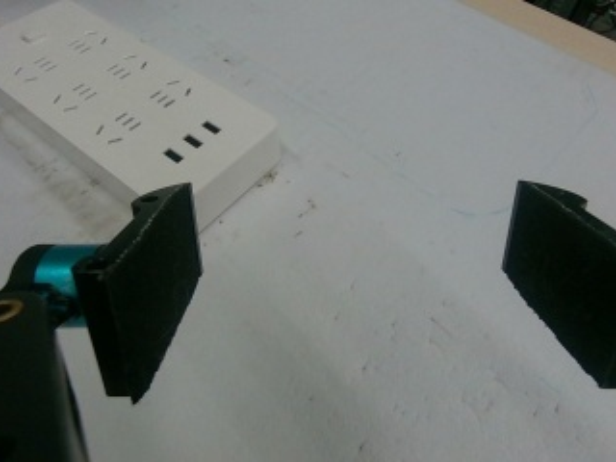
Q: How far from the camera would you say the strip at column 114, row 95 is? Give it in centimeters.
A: approx. 25.3 centimeters
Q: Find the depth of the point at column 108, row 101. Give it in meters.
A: approx. 0.250 meters
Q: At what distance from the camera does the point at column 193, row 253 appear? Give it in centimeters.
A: approx. 11.6 centimeters
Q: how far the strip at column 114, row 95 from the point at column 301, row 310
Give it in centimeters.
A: approx. 17.1 centimeters
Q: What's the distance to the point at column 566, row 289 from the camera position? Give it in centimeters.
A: approx. 8.8 centimeters
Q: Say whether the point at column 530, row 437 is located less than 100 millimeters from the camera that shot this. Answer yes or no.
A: no
